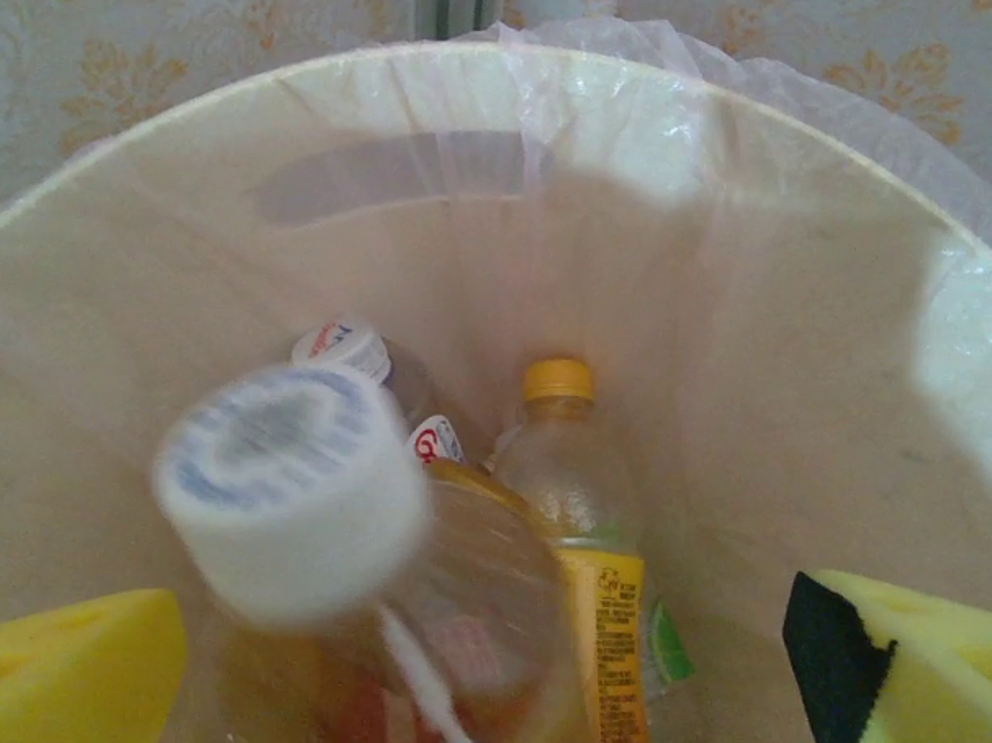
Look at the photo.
[request] With two side-by-side cameras at this spot, which would have the smaller pixel offset between views: the pale liner at (645, 120) or the yellow-capped bottle at (588, 513)?
[reply] The yellow-capped bottle
[request] Suppose the image is cut in two down the middle and only the right piece is saved. Is the pale liner at (645, 120) in the saved piece?
[reply] Yes
[request] Suppose a leash fixed at the camera lets a toy go as far as the yellow-capped bottle at (588, 513) at most. Could the toy get to the pale liner at (645, 120)?
[reply] Yes
[request] In a y-up frame laid over the photo, is the y component of the offset vector from the yellow-capped bottle at (588, 513) toward the pale liner at (645, 120) negative or positive?
[reply] Positive
